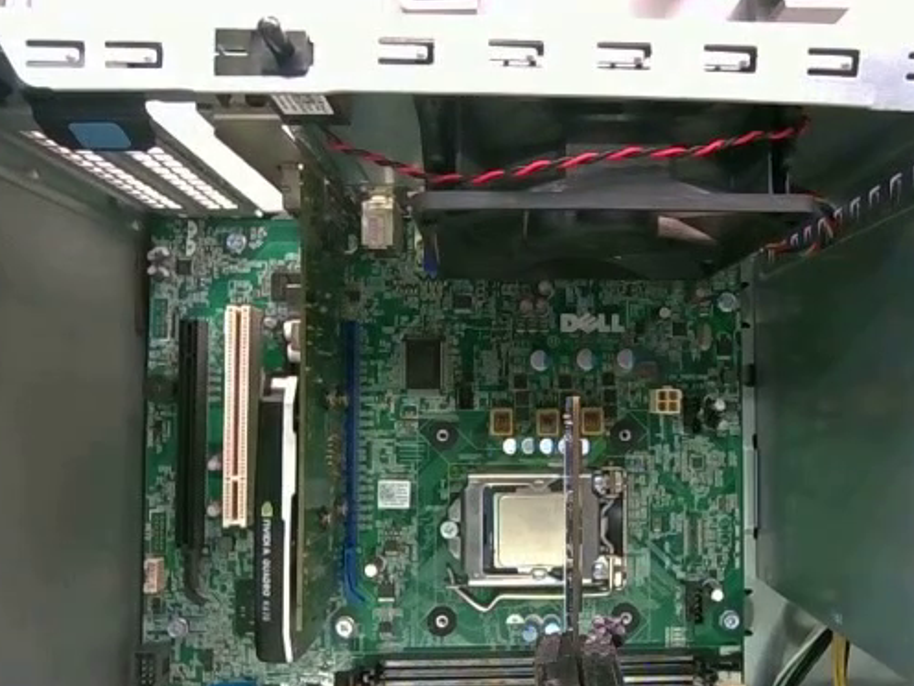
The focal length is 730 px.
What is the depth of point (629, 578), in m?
0.302
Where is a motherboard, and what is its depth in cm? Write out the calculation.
Pixel: (358, 412)
Endpoints: (147, 495), (742, 488)
Span in pixels = sqrt((742 - 147)**2 + (495 - 488)**2) = 595 px
Physical span ~ 24.3 cm
Distance = focal length * physical span / span in pixels = 730 * 24.3 / 595 = 29.8 cm
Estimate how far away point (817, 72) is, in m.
0.151
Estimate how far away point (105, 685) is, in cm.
26.7
